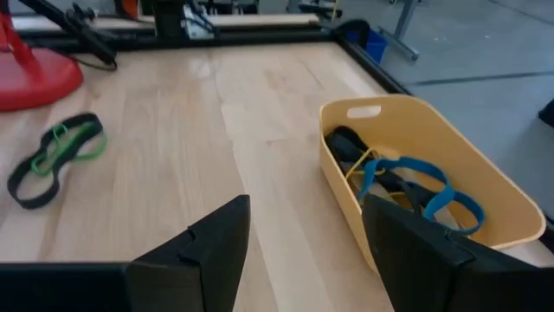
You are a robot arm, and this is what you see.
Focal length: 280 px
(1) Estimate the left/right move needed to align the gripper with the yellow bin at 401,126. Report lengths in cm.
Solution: Best guess: 14.7 cm right.
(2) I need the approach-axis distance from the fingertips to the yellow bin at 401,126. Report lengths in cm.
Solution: That'd be 25.8 cm.
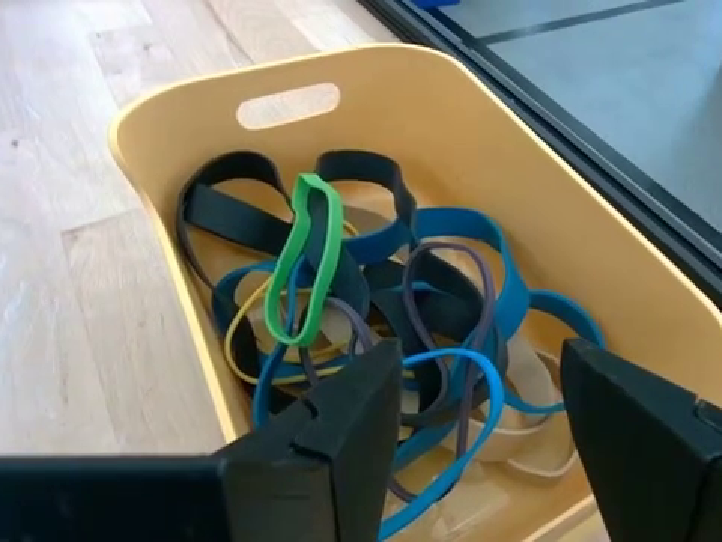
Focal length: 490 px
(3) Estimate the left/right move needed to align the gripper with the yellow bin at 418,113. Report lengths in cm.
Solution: Best guess: 1.8 cm left.
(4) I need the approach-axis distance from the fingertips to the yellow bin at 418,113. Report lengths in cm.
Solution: That'd be 15.3 cm.
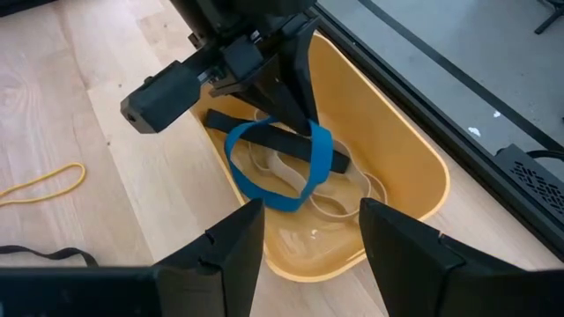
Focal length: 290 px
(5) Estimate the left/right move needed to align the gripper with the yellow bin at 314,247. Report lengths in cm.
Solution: Best guess: 1.5 cm right.
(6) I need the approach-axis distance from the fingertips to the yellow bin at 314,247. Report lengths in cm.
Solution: That'd be 11.0 cm.
